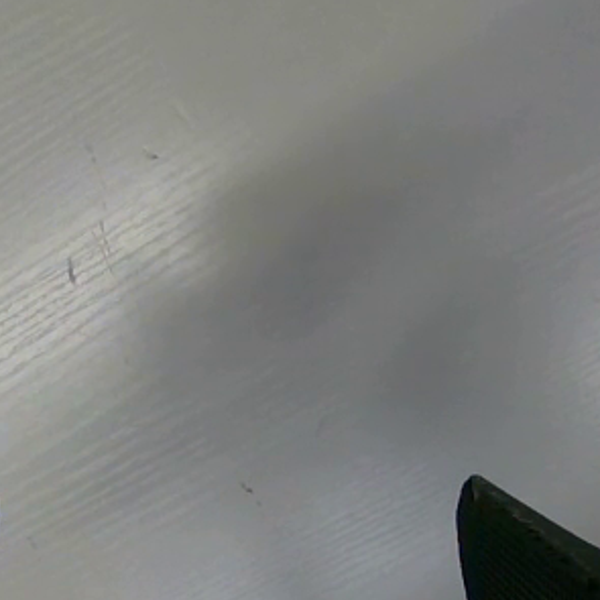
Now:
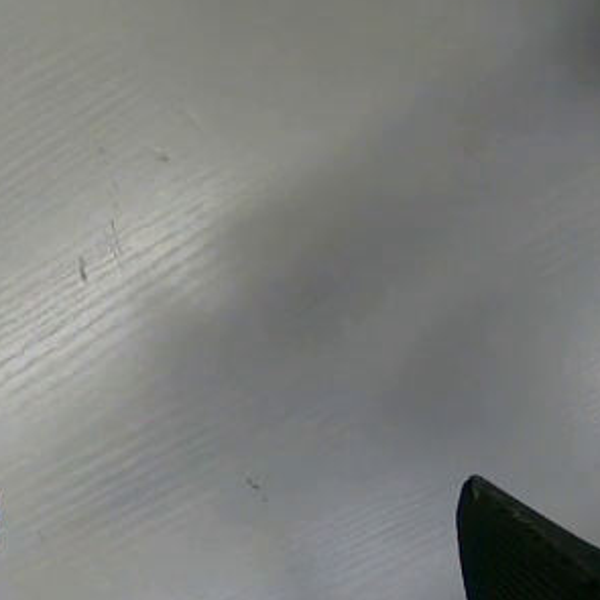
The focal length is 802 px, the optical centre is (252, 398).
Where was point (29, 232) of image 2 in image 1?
[15, 233]
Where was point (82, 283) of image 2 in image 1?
[71, 285]
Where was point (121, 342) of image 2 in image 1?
[111, 345]
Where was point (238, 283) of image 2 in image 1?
[231, 284]
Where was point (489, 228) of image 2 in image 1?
[486, 226]
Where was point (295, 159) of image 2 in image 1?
[288, 156]
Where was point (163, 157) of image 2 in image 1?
[152, 155]
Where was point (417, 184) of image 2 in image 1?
[413, 180]
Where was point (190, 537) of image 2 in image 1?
[184, 542]
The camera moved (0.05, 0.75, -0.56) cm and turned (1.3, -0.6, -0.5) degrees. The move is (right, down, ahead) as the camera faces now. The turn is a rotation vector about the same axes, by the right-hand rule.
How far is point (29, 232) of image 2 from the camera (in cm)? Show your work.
Match in image 1: (15, 233)
Lens distortion: small
Corrected for the turn = (15, 233) rotated by (-1.3, 0.6, 0.5) degrees = (26, 250)
Disparity in y = 250 − 232 = 18 px
Pixels from centre = 250 − 398 = -148 px
Depth = (focal length × move down − pixels from centre × move ahead) ÷ disparity = (802 × 0.75 − (-148) × (-0.56)) ÷ 18 = (601.5 − 82.88) ÷ 18 = 518.62 ÷ 18 = 28.8 cm
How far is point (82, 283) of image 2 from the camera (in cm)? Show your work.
Match in image 1: (71, 285)
Lens distortion: small
Corrected for the turn = (71, 285) rotated by (-1.3, 0.6, 0.5) degrees = (81, 302)
Disparity in y = 302 − 283 = 19 px
Pixels from centre = 302 − 398 = -96 px
Depth = (focal length × move down − pixels from centre × move ahead) ÷ disparity = (802 × 0.75 − (-96) × (-0.56)) ÷ 19 = (601.5 − 53.76) ÷ 19 = 547.74 ÷ 19 = 28.8 cm
